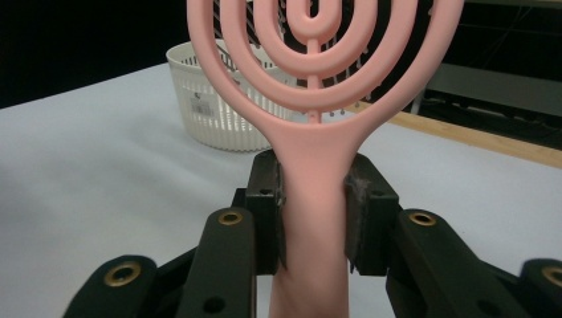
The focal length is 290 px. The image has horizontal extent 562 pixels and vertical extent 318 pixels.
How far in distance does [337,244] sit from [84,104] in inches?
19.92

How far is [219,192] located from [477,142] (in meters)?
0.38

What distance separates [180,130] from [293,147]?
345 mm

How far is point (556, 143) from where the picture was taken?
1.59 meters

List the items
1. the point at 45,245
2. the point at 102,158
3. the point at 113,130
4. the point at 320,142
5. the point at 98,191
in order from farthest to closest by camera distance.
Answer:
the point at 113,130 > the point at 102,158 > the point at 98,191 > the point at 45,245 > the point at 320,142

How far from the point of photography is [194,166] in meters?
0.32

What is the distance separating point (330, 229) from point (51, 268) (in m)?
0.24

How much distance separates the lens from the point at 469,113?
6.290 ft

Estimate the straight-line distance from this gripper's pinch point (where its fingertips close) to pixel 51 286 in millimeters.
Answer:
210

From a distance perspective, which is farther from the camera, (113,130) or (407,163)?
(113,130)

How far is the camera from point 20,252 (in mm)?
225

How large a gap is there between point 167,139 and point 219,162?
3.47 inches

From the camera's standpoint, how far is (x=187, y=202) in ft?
0.90

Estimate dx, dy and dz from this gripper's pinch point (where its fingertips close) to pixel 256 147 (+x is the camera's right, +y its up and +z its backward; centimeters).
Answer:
(-3.7, 2.0, -23.2)

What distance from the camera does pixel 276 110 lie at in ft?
1.05

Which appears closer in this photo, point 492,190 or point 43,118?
point 492,190

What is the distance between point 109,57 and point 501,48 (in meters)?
1.74

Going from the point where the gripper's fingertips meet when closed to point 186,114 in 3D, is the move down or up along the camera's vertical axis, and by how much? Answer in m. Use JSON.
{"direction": "up", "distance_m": 0.059}

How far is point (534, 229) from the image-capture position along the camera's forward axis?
0.25m

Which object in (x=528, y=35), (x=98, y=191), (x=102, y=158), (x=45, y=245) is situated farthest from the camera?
(x=528, y=35)

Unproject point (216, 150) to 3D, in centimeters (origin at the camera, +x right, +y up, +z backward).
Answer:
(-7.8, 1.0, -35.1)

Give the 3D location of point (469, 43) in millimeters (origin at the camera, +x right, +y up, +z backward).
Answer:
(997, 609, -1505)

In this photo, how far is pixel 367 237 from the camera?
0.242ft

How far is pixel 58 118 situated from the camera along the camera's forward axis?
412 mm

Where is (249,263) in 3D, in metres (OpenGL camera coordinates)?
(-0.006, -0.020, -0.056)

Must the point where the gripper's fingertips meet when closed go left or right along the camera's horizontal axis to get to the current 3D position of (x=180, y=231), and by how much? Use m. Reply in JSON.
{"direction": "left", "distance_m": 0.094}

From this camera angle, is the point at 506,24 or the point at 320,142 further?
the point at 506,24
